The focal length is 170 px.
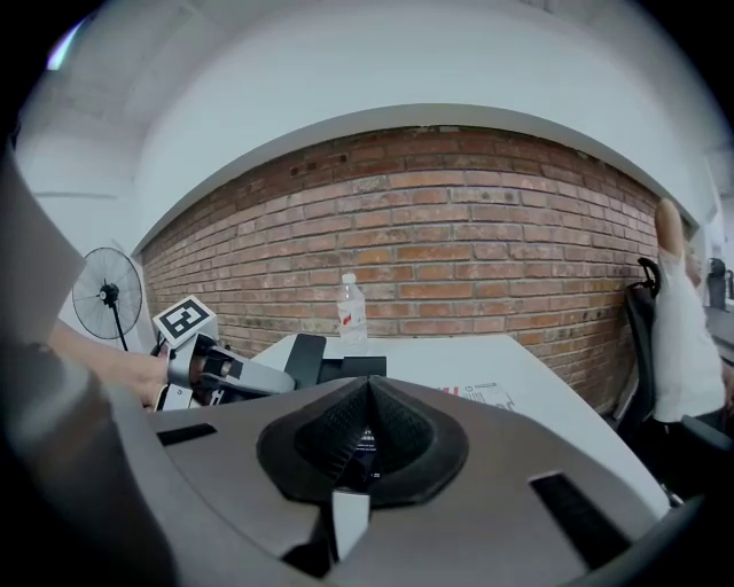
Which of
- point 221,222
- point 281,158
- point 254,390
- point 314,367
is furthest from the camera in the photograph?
point 221,222

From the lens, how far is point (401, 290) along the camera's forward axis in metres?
0.551

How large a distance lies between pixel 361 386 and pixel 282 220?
0.685 metres

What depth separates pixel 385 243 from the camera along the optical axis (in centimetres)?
53.8

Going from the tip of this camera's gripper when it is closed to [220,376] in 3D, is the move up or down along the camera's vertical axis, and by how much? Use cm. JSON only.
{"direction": "down", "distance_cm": 4.0}

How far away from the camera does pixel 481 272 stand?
491 mm

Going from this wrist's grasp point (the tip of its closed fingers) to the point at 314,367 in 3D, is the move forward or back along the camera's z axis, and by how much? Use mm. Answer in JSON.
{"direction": "forward", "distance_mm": 101}

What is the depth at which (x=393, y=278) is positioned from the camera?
55.0cm

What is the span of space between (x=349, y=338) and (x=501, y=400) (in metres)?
0.349

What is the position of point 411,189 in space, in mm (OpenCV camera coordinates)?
(134, -326, 494)

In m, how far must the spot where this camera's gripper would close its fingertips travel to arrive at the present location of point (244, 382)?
0.139

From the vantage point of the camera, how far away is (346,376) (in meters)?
0.249

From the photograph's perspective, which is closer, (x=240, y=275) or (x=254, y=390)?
(x=254, y=390)

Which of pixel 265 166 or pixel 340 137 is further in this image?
pixel 265 166

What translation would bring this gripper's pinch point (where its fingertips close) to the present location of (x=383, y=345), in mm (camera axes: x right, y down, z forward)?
(54, 116, 428)

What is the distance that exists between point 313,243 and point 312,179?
241mm

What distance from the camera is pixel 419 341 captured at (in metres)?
0.547

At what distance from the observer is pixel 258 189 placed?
600 millimetres

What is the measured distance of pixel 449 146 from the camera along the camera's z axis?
1.443ft

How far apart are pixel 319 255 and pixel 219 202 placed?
2.186ft

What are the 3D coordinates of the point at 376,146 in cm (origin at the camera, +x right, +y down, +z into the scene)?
(2.7, -49.7, 48.6)

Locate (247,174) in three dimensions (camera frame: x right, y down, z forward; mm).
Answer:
(-550, -533, 600)

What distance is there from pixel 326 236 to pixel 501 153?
68.0 cm

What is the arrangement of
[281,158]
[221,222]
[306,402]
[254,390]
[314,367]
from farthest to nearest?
[221,222] → [281,158] → [314,367] → [254,390] → [306,402]

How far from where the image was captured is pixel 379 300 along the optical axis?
1.876 feet

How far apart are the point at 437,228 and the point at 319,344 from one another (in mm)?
471
